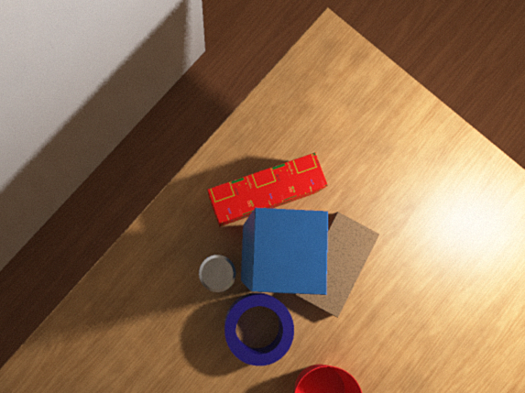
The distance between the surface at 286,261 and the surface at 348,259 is 11 in.
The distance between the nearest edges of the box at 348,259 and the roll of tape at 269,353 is 1 in.
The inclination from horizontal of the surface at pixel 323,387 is 0 degrees.
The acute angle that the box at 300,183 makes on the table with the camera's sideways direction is 20 degrees.
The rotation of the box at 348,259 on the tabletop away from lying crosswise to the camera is 62 degrees.
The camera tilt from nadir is 10 degrees.
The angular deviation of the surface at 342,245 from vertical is 90 degrees.
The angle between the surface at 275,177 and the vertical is 90 degrees.
